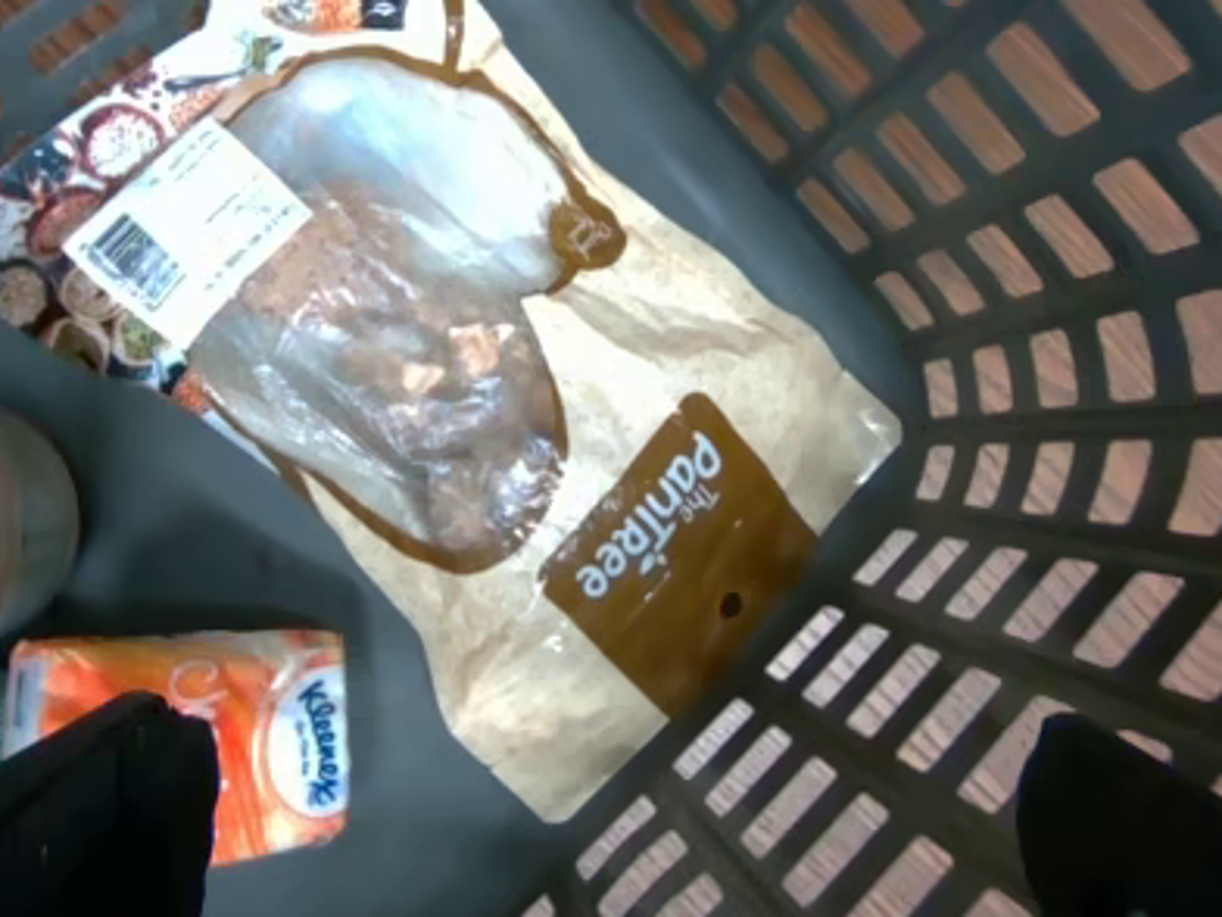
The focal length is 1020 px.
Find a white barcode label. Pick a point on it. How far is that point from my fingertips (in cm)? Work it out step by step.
Where the fingertips would meet: at (594, 754), depth ≈ 9.5 cm
White barcode label: at (204, 216), depth ≈ 25.2 cm
Ahead = object depth - fingertip depth = 25.2 - 9.5 = 15.7 cm
Right of the fingertips ≈ -9.9 cm
Down from the fingertips ≈ -7.8 cm
Distance = sqrt(ahead^2 + right^2 + down^2) = sqrt(15.7^2 + (-9.9)^2 + (-7.8)^2) = 20.1 cm
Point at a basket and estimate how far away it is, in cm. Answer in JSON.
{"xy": [1151, 85], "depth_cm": 18.5}
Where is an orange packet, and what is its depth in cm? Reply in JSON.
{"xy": [260, 684], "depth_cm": 24.5}
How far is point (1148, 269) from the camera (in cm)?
21.4
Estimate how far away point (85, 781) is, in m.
0.078
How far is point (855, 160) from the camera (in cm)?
26.6
